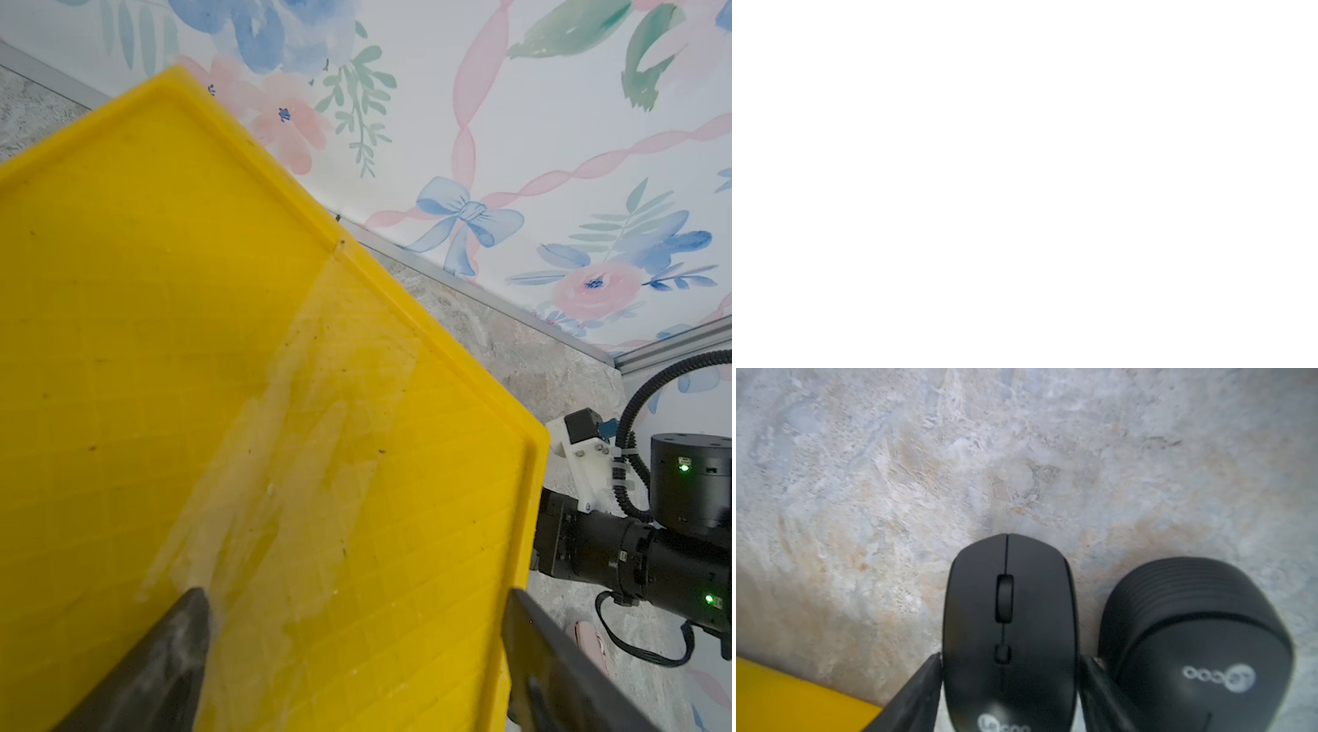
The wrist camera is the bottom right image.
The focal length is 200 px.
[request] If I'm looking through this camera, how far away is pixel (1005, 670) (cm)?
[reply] 7.7 centimetres
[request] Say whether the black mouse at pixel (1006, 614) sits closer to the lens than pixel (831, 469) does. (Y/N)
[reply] Y
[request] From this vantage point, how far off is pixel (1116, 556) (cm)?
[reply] 9.4 centimetres
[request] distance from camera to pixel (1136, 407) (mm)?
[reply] 85 millimetres
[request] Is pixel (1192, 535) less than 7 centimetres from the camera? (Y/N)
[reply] N
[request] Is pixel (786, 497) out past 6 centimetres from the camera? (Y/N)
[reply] Y
